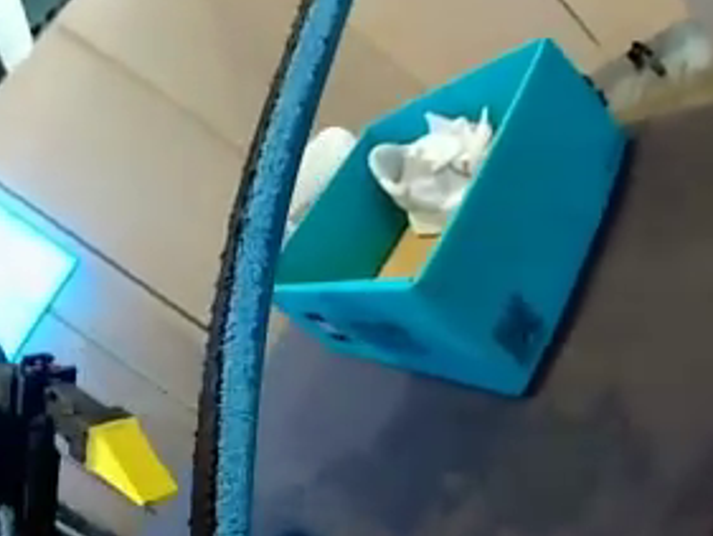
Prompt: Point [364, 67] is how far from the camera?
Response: Around 225.0 centimetres.

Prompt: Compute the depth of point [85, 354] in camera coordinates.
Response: Depth: 166.7 centimetres.

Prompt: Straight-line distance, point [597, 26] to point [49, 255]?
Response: Straight line: 230.2 centimetres.

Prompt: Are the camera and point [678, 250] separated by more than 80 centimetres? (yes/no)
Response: no

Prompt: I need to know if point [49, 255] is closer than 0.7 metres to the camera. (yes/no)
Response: no

